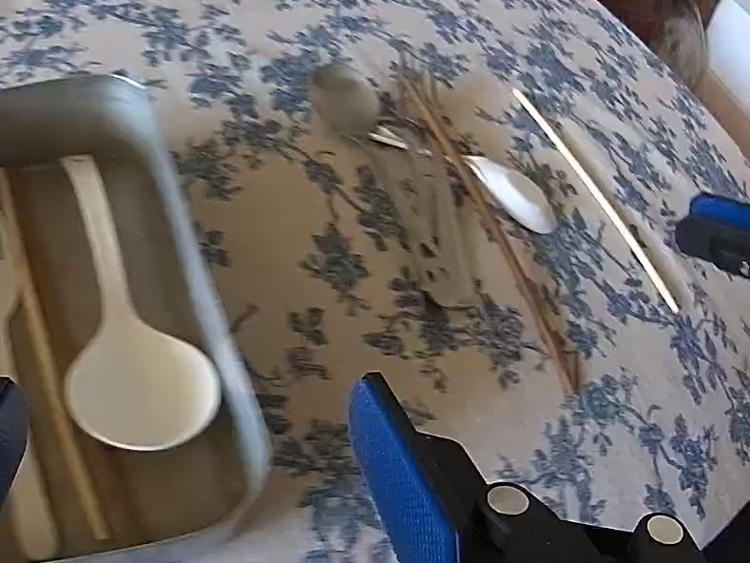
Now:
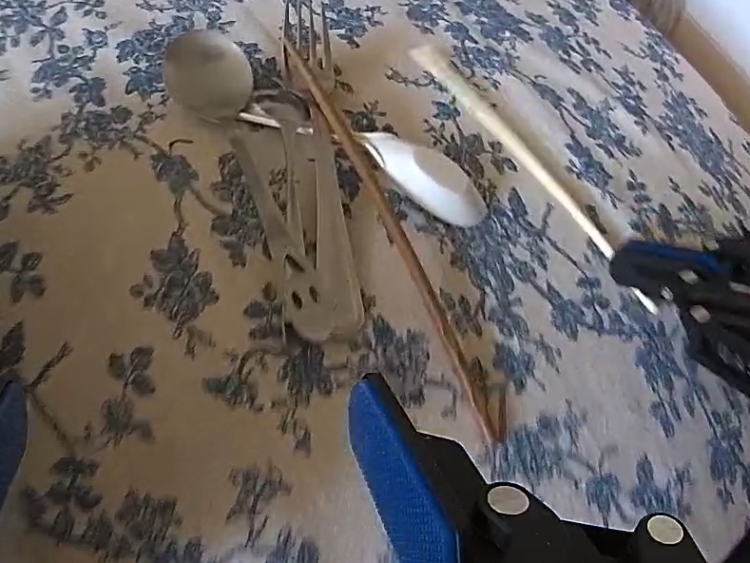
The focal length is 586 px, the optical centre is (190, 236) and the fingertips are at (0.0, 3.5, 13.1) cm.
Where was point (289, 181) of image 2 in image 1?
[415, 189]
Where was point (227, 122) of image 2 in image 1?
[362, 139]
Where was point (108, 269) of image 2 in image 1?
[279, 247]
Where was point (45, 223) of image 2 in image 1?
[222, 208]
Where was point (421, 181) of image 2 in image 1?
[512, 196]
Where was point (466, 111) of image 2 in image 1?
[537, 145]
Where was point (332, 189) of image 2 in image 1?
[446, 198]
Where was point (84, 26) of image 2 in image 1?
[227, 49]
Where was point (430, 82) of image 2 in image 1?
[509, 120]
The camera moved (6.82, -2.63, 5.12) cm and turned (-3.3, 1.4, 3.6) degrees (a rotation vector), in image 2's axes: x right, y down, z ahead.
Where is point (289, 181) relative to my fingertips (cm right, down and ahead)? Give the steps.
In image 1: (415, 189)
Lens distortion: too large to triangulate
Depth by eye ≈ 25.1 cm
Right of the camera = (x - centre x) · depth / focal length = (289 - 190) · 25.1 / 586 = 4.2 cm
Down from the camera = (y - centre y) · depth / focal length = (181 - 236) · 25.1 / 586 = -2.4 cm
From the fingertips = (right, down, depth) - fingertips = (4.2, -2.4, 25.1) - (0.0, 3.5, 13.1) = (4.2, -5.9, 12.0) cm
Would closing now pinch that exact spot? no
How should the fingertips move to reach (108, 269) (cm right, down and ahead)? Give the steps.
In image 1: (279, 247)
Lens distortion: small
With the camera's turn undone = (279, 247) rotated by (3.3, -1.4, -3.6) degrees = (264, 208)
Shift in x = 264 - 108 = 156 px
Pixels from centre = 264 - 190 = 74 px
Depth = (focal length · move right - pixels from centre · move ahead) / shift = (586 · 6.82 - 74 · 5.12) / 156 = (3996.52 - 378.88) / 156 = 3617.64 / 156 = 23.2 cm
Right of the camera = (x - centre x) · depth / focal length = (108 - 190) · 23.2 / 586 = -3.2 cm
Down from the camera = (y - centre y) · depth / focal length = (269 - 236) · 23.2 / 586 = 1.3 cm
From the fingertips = (right, down, depth) - fingertips = (-3.2, 1.3, 23.2) - (0.0, 3.5, 13.1) = (-3.2, -2.2, 10.1) cm
Would closing now pinch that exact spot? no
